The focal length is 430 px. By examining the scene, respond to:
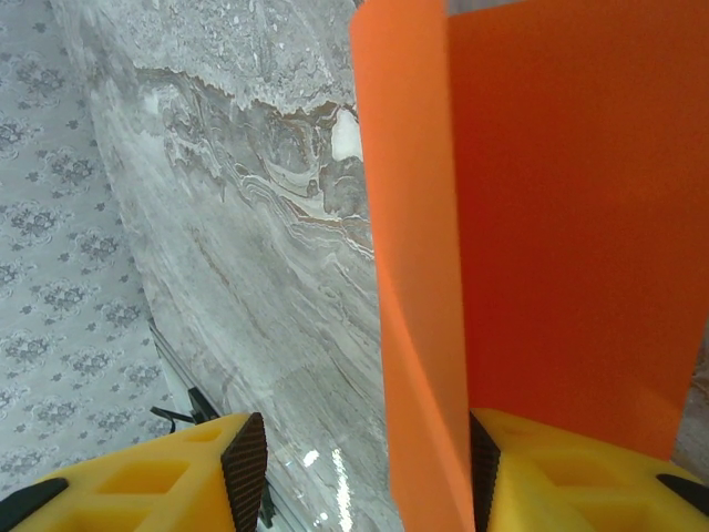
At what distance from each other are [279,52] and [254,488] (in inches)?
5.74

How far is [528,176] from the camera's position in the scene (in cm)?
9.3

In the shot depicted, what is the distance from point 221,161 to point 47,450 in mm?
678

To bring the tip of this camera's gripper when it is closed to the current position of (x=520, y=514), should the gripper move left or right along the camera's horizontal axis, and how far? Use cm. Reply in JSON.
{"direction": "right", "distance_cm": 2.2}

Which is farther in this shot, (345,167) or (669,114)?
(345,167)

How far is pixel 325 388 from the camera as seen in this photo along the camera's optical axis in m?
0.230

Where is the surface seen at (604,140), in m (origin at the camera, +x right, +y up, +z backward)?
(0.047, 0.024, -0.081)

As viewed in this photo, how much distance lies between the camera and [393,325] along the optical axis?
15.1 centimetres

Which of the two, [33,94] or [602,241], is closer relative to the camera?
[602,241]

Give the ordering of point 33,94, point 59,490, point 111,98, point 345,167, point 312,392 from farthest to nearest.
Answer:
point 33,94 → point 111,98 → point 312,392 → point 345,167 → point 59,490

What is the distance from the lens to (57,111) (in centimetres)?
56.3

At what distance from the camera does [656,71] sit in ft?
0.238

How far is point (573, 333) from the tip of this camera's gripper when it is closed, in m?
0.052

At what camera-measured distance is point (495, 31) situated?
0.089 meters

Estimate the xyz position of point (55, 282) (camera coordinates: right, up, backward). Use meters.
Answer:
(-0.429, -0.022, -0.612)

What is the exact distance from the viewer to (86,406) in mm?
684

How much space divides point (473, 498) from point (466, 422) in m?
0.014

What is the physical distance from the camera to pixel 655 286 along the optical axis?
82mm

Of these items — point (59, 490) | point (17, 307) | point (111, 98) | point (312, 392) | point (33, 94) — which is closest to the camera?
point (59, 490)

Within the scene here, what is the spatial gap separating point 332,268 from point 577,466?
0.126m

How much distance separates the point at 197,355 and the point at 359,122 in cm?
40.1

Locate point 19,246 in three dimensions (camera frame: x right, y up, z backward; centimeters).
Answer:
(-45.2, 2.7, -57.5)

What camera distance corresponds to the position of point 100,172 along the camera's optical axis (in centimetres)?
61.1

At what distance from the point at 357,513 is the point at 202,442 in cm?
21.3

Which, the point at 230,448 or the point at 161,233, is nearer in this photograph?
the point at 230,448

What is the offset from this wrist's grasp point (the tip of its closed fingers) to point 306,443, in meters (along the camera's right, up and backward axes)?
(-0.034, -0.081, -0.189)

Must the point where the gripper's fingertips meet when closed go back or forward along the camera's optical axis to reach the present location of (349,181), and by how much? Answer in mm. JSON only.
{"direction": "forward", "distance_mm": 60}
